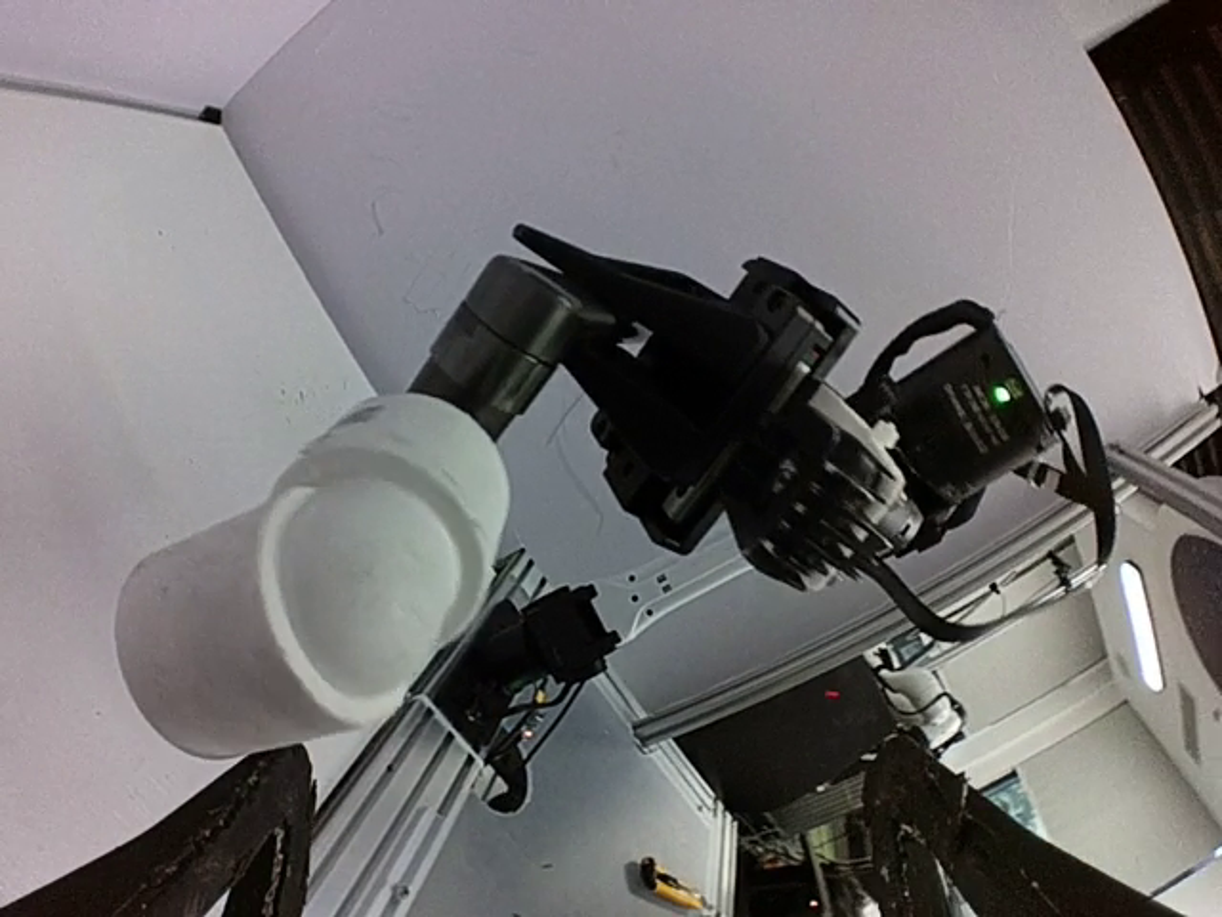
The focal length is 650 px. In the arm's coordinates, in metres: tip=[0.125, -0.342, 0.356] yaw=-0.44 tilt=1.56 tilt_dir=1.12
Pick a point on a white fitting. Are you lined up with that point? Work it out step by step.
White fitting: at (287, 625)
Going straight down, the gripper lands at: (41, 912)
Gap right in the picture ≈ -0.054 m (as if seen from straight overhead; perspective puts the point's pixel right of the landing spot)
Gap up in the picture ≈ -0.012 m (as if seen from straight overhead; perspective puts the point's pixel above the landing spot)
Picture right, in the arm's axes = (cos(yaw), sin(yaw)) = (cos(-0.44), sin(-0.44)) = (0.905, -0.426)
Picture up, in the arm's axes = (-sin(yaw), cos(yaw)) = (0.426, 0.905)
Move = gap right × picture right + gap up × picture up = -0.054 × (0.905, -0.426) + (-0.012) × (0.426, 0.905) = (-0.054, 0.012) m
Target = tip + move = (0.125, -0.342) + (-0.054, 0.012) = (0.071, -0.330) m
Length of the move = √((-0.054)² + 0.012²) = 0.055 m
Lined up (within 0.02 m)? 0.055 ≥ 0.02, so no
